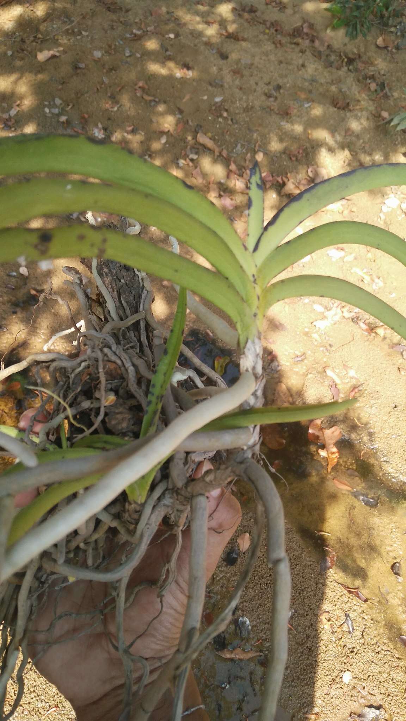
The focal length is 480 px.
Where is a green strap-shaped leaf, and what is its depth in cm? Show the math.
Pixel: (158, 393)
Edge pixels: (134, 499), (184, 289)
Apparent size = √((184 - 134)² + (499 - 289)²) = 216 px
Physical size ≈ 11.3 cm
Distance = focal length × physical size / apparent size = 480 × 11.3 / 216 = 25.1 cm
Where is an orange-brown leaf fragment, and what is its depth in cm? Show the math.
Pixel: (326, 441)
Edge pixels: (315, 419), (335, 464)
Apparent size = √((335 - 315)² + (464 - 419)²) = 49 px
Physical size ≈ 5.7 cm
Distance = focal length × physical size / apparent size = 480 × 5.7 / 49 = 55.8 cm
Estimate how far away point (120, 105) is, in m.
0.707
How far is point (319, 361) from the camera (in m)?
0.602
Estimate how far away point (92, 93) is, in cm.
70.4
